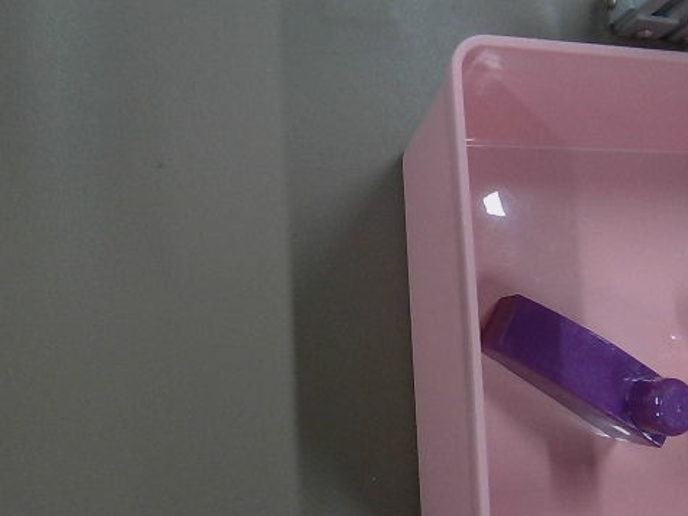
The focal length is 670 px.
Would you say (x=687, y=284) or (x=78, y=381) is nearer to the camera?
(x=78, y=381)

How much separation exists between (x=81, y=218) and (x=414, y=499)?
0.209 metres

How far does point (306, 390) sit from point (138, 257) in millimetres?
102

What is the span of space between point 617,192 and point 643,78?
0.100 metres

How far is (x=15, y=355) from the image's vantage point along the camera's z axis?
0.306 meters

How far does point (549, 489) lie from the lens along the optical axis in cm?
34.2

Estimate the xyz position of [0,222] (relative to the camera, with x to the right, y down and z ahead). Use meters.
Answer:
(-0.155, -0.016, 0.314)

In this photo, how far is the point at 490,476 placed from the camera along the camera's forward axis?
1.107ft

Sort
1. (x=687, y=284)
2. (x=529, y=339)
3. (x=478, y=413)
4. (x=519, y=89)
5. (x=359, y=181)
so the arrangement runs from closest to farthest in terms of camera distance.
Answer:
(x=478, y=413)
(x=519, y=89)
(x=529, y=339)
(x=359, y=181)
(x=687, y=284)

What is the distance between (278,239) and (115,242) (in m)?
0.076

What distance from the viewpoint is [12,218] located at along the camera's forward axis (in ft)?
1.034

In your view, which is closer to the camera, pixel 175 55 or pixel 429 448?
pixel 429 448

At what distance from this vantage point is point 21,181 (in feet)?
1.044

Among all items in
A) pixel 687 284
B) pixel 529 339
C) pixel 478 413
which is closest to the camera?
pixel 478 413

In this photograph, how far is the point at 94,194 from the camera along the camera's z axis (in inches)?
12.74

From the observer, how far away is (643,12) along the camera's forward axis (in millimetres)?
364

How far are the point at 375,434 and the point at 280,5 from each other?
224mm

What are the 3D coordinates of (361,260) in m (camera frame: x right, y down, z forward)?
(0.009, 0.001, 0.343)

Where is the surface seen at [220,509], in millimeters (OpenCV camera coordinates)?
(-57, 117, 312)

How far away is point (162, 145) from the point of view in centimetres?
33.3

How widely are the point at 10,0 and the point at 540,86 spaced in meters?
0.249

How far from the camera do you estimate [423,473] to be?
319mm

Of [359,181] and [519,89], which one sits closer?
[519,89]
